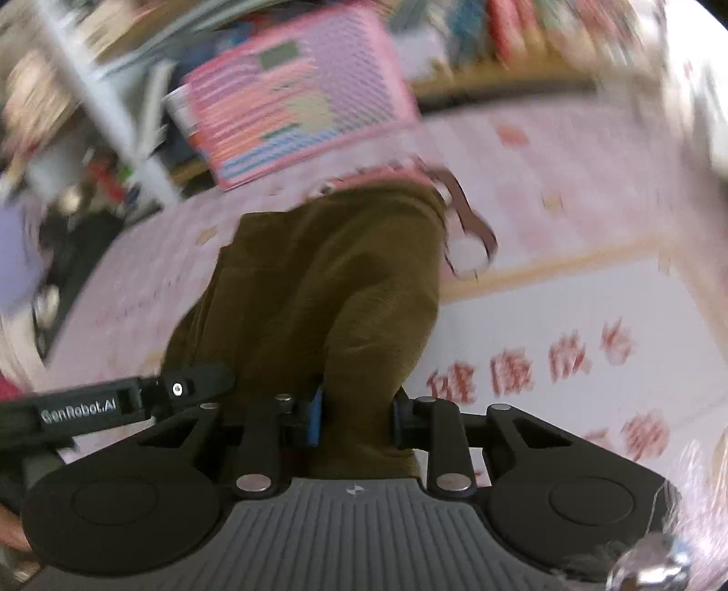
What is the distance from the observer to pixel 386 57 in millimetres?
378

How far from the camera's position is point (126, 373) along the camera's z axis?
303 mm

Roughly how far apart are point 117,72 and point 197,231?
0.399 m

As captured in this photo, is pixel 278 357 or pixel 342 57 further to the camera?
pixel 342 57

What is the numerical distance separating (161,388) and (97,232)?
0.639m

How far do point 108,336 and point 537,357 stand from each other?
0.466 metres

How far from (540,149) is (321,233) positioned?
284 millimetres

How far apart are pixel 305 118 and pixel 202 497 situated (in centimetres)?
47.9

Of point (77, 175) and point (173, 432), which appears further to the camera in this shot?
point (77, 175)

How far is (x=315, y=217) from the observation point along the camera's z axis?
0.188 metres

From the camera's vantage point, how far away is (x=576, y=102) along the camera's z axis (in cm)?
35.2

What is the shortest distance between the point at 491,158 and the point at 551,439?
1.074 ft

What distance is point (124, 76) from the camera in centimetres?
43.2

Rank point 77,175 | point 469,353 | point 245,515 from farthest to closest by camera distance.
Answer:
1. point 77,175
2. point 469,353
3. point 245,515

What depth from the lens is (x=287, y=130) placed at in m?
0.435

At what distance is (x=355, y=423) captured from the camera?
0.359ft

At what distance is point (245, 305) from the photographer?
0.160 m

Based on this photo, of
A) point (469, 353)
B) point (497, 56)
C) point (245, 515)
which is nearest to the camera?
point (245, 515)

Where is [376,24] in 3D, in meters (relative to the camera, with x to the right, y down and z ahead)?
(0.034, -0.389, 0.357)

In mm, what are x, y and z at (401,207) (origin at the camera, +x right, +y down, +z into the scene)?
(25, -50, 170)

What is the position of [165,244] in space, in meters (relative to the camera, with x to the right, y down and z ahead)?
(-0.279, -0.088, 0.452)

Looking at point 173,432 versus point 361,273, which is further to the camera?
point 361,273

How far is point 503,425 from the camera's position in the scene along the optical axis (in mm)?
76
